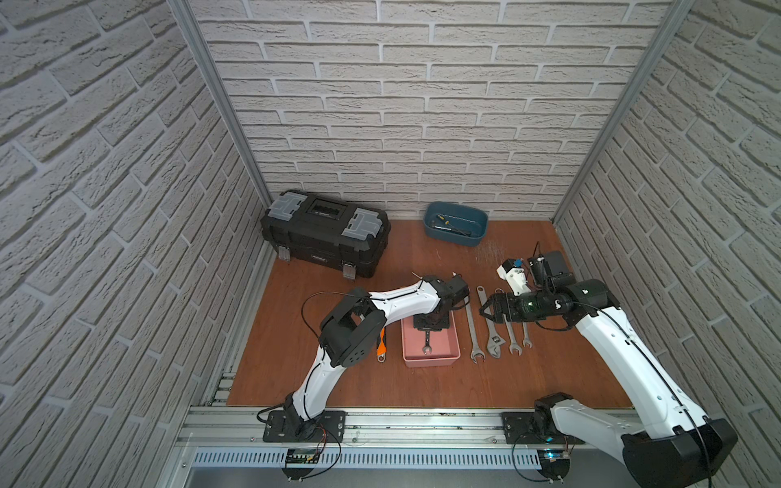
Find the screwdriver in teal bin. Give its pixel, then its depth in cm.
(448, 222), 120.3 cm
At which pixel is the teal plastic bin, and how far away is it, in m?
(460, 223), 1.214 m
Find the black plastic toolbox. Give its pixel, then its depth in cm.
(365, 233), 93.8 cm
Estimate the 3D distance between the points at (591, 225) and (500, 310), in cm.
63.6
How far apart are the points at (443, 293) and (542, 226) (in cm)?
76.1
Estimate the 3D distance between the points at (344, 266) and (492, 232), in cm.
60.7
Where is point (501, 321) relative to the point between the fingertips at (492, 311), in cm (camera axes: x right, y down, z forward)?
-0.9, 0.3, -9.2
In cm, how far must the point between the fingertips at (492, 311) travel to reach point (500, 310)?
9.6
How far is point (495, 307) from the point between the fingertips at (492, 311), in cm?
9.7
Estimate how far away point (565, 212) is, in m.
1.199
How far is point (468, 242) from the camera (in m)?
1.144
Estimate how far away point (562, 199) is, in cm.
118.1
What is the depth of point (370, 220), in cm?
98.1
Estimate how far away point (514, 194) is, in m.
1.180
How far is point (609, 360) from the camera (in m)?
0.468
